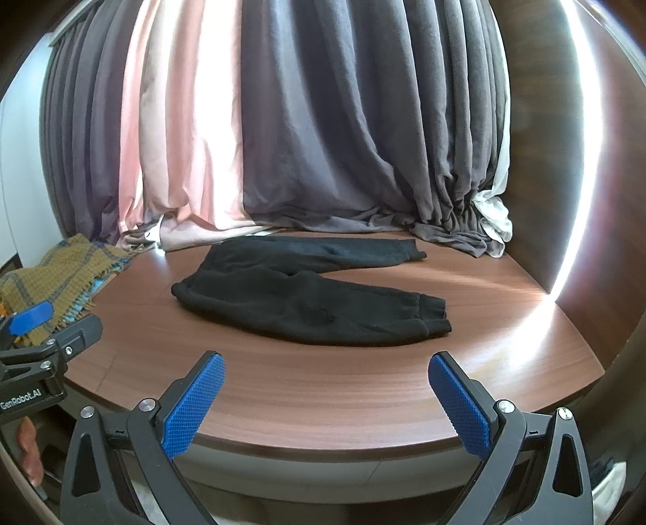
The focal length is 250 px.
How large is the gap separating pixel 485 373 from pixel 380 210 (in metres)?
0.590

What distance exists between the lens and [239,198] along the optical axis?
0.706m

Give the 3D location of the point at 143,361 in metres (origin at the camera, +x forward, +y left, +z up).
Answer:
(0.328, 0.316, -0.145)

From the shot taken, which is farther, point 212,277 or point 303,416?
point 212,277

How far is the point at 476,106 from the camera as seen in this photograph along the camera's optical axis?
0.422 meters

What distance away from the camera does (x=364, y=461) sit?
0.232 m

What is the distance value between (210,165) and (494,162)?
0.787m

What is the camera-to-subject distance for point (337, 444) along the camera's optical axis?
238 millimetres

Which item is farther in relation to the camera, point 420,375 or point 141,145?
point 141,145

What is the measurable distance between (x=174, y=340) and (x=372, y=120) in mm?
682

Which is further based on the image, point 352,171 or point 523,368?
point 352,171

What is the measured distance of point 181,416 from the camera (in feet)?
0.210

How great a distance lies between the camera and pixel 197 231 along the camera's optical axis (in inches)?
28.10

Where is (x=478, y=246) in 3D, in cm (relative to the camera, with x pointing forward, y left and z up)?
(60.3, -42.4, 8.5)

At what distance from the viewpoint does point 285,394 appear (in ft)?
0.980

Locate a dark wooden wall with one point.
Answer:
[564,160]

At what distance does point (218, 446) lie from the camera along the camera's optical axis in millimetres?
239

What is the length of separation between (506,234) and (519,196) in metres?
0.122
